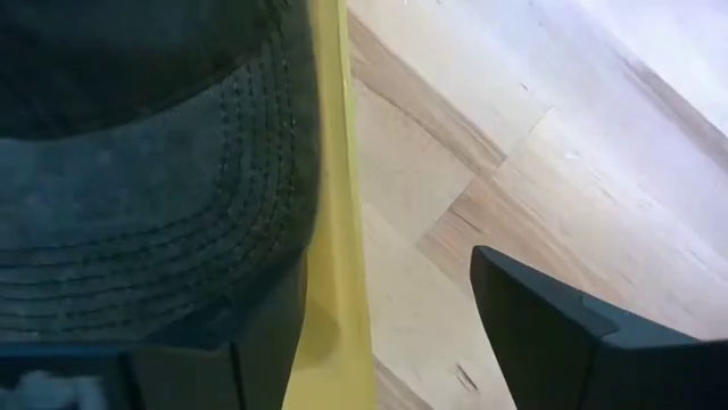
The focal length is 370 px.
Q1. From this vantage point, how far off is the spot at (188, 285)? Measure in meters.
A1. Around 0.138 m

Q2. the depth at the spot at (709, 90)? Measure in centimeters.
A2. Around 16.6 cm

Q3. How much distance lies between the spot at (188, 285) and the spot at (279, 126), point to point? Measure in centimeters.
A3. Around 6.9 cm

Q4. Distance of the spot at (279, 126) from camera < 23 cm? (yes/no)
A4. Yes

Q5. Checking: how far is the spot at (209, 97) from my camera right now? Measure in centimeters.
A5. Around 14.3 cm

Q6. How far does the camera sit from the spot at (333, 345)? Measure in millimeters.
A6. Around 149 mm

